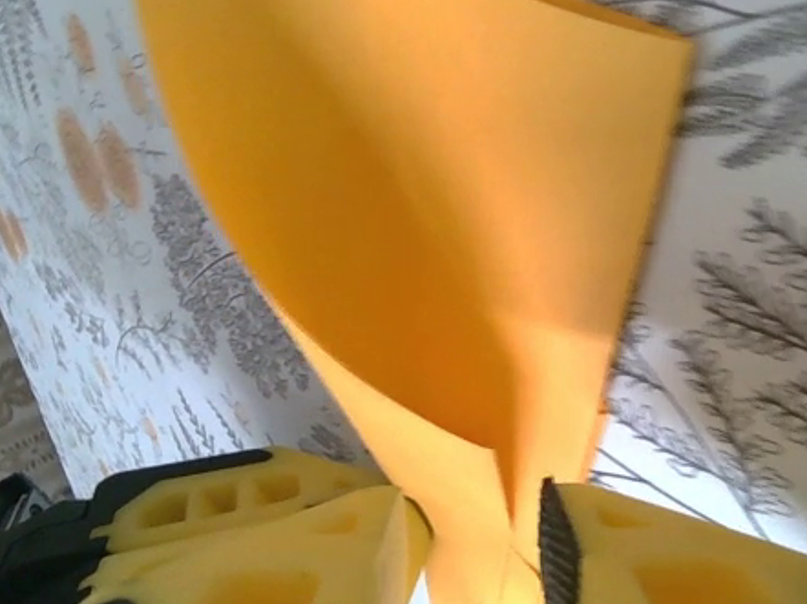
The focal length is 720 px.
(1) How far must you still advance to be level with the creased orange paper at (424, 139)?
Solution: 39 mm
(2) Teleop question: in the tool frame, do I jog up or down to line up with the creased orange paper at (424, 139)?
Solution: up
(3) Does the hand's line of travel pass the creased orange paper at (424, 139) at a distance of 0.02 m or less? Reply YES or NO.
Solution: NO
